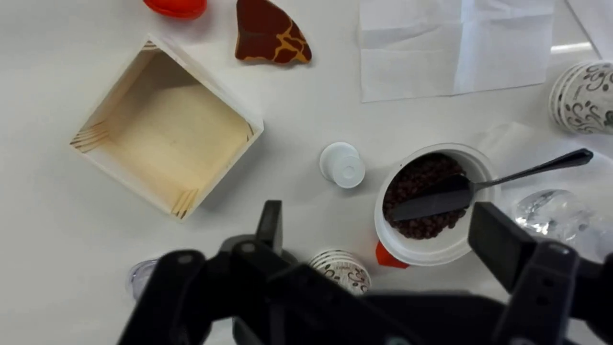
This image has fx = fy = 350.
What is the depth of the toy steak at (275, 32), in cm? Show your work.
Actual size ≈ 6.6 cm
Edge pixels: (238, 32), (301, 33)
Size in pixels = √((301 - 238)² + (33 - 32)²) = 63 px
Depth = focal length · actual size / size in pixels = 350 · 6.6 / 63 = 36.7 cm
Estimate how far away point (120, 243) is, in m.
0.432
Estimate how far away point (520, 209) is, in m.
0.487
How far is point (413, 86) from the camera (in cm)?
41.7
